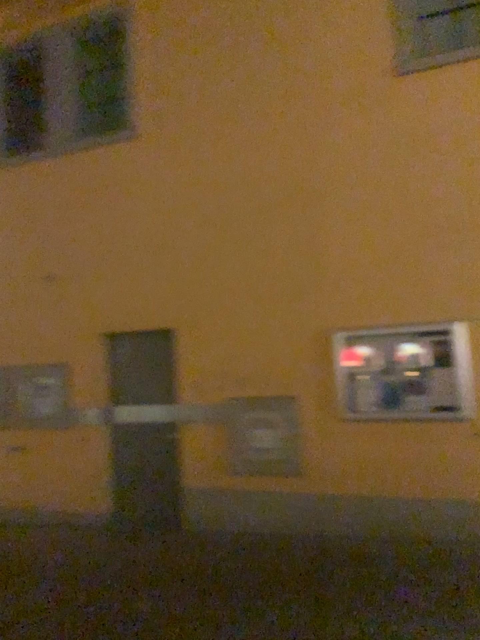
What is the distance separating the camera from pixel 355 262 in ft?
15.9

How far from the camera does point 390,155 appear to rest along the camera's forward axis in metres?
4.82

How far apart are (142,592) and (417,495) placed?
2.33 meters

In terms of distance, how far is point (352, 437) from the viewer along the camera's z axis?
4766 millimetres

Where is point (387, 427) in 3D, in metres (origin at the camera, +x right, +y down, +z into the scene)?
(1.28, 0.98, 4.66)

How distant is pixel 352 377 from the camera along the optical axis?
478 cm

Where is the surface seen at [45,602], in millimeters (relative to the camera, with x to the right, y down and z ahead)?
(-1383, 2064, 3859)

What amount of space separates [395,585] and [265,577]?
0.93 m

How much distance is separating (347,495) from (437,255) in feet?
7.31

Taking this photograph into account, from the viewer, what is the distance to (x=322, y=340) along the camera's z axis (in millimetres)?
4906

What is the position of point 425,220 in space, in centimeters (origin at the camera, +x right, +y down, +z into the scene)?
(160, -80, 466)

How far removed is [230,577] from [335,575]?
78 centimetres

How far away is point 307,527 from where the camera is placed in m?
4.86

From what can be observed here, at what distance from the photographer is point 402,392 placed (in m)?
4.63

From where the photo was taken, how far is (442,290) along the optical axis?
4594 millimetres

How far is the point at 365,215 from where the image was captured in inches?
191
